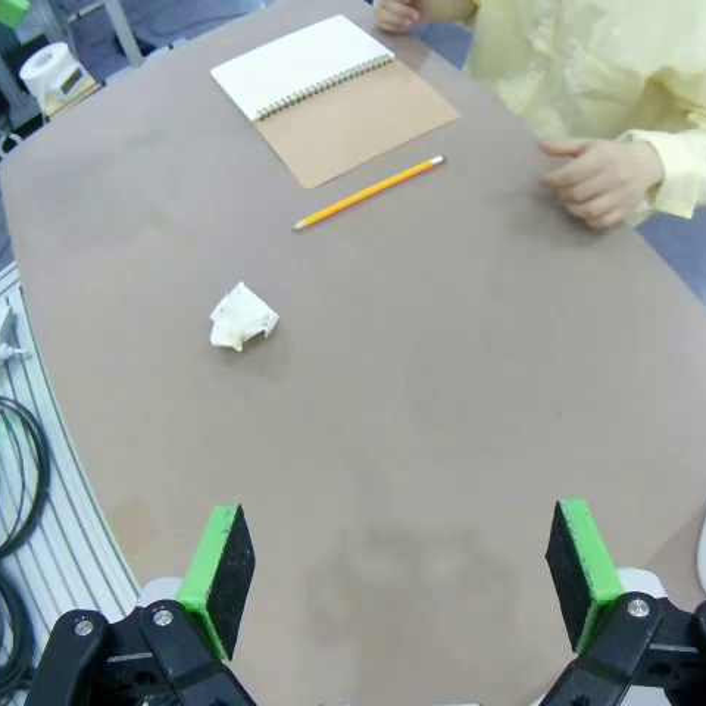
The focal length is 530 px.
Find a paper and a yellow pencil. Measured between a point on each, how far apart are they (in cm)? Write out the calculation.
Paper: at (240, 316), depth ~ 47.1 cm
Yellow pencil: at (427, 165), depth ~ 54.4 cm
Difference in the image plane ~ 24.3 cm
Depth difference = 54.4 - 47.1 = 7.3 cm
Distance = sqrt(difference in the image plane**2 + depth difference**2) = sqrt(24.3**2 + 7.3**2) = 25.4 cm
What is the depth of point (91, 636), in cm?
8.1
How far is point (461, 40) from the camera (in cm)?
187.8
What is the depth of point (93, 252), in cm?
51.0
